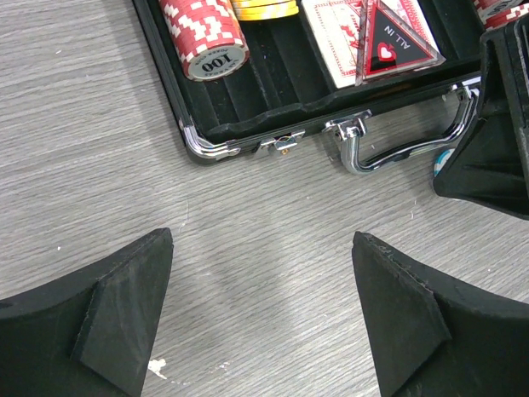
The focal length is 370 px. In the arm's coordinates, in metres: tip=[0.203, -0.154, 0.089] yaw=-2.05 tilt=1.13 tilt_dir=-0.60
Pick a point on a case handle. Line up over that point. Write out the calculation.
Case handle: at (346, 128)
Spot straight below the gripper: (229, 254)
Gap right in the picture ≈ 0.064 m
Gap up in the picture ≈ 0.074 m
Picture right, in the arm's axes = (cos(yaw), sin(yaw)) = (cos(-2.05), sin(-2.05)) = (-0.461, -0.887)
Picture up, in the arm's axes = (-sin(yaw), cos(yaw)) = (0.887, -0.461)
Move = gap right × picture right + gap up × picture up = 0.064 × (-0.461, -0.887) + 0.074 × (0.887, -0.461) = (0.036, -0.091) m
Goal = tip + move = (0.203, -0.154) + (0.036, -0.091) = (0.239, -0.245) m
Length of the move = √(0.036² + (-0.091)²) = 0.098 m
Lined up before moving (within 0.02 m)? 0.098 ≥ 0.02, so no
